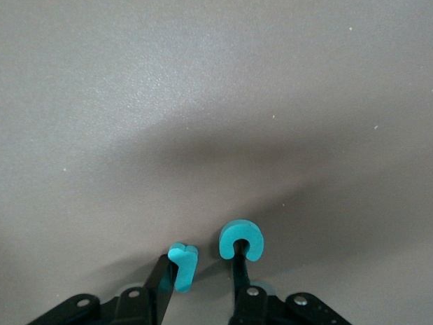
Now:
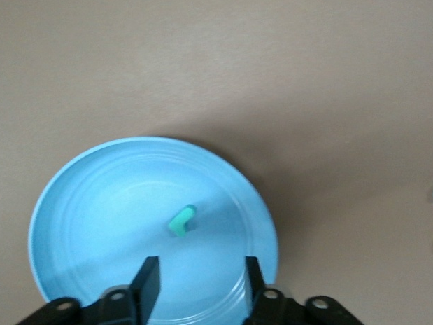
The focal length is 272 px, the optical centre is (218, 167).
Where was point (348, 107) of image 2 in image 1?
[57, 119]
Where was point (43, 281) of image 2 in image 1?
out of view
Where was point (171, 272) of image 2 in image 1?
out of view
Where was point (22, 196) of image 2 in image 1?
out of view
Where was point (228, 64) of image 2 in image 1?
out of view
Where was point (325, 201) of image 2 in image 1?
[54, 260]
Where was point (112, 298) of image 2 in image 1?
on the gripper
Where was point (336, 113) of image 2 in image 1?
[42, 129]
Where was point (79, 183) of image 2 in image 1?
out of view
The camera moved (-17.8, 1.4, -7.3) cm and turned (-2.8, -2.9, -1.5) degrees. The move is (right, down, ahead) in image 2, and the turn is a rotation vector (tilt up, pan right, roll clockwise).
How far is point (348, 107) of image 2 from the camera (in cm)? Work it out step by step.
Match in image 1: (57, 119)
Lens distortion: small
Without the rotation = (57, 119) rotated by (2.8, 2.9, 1.5) degrees = (75, 103)
Disparity in x = 75 - 348 = -273 px
Pixels from centre = 75 - 218 = -143 px
Depth = (focal length * move right - pixels from centre * move ahead) / disparity = (272 * (-17.8) - (-143) * (-7.3)) / (-273) = (-4841.6 - 1043.9) / (-273) = -5885.5 / (-273) = 21.6 cm
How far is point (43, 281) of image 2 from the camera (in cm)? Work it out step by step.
Match in image 1: out of view, so can't triangulate
Estimated depth ≈ 22.0 cm
